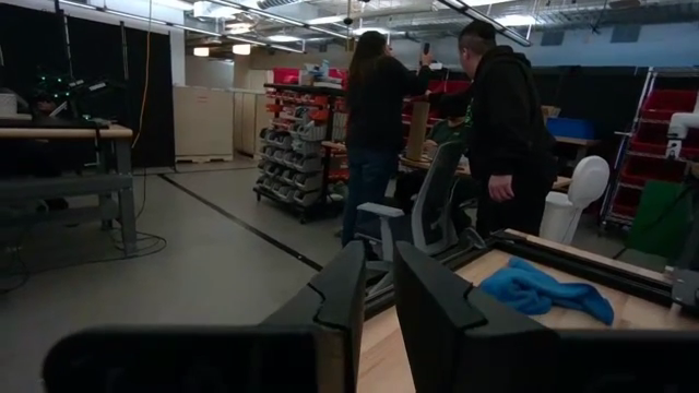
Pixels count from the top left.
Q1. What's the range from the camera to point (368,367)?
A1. about 401 mm

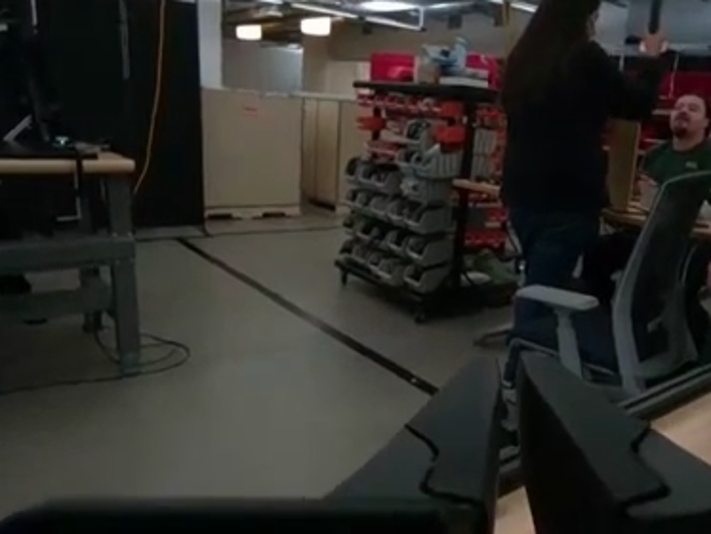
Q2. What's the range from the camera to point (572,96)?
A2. about 1778 mm

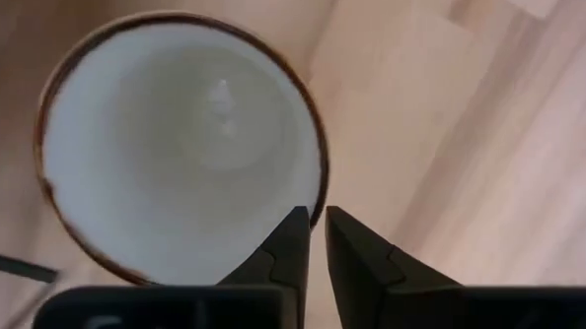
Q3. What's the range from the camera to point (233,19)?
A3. about 197 mm

